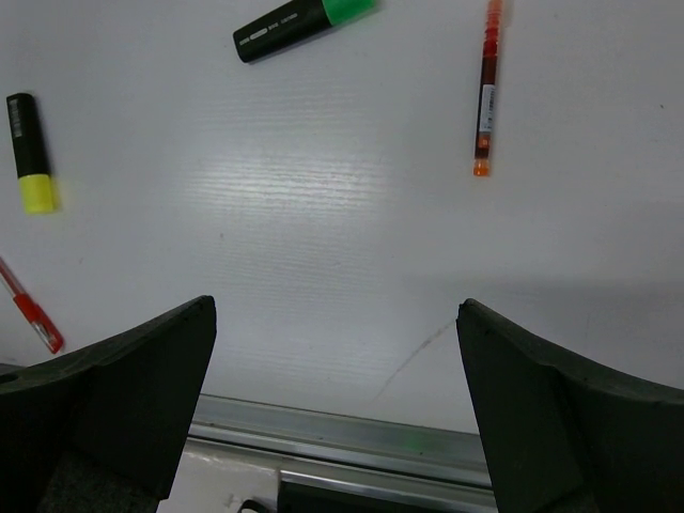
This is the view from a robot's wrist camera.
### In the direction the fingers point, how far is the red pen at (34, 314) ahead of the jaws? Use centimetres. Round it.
12 centimetres more.

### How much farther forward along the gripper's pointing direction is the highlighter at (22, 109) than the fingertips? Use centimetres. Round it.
25 centimetres more.

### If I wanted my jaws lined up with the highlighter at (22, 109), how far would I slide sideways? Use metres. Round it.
Best guess: 0.28 metres to the left.

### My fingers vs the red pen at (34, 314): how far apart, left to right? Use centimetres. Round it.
Close to 29 centimetres to the left.

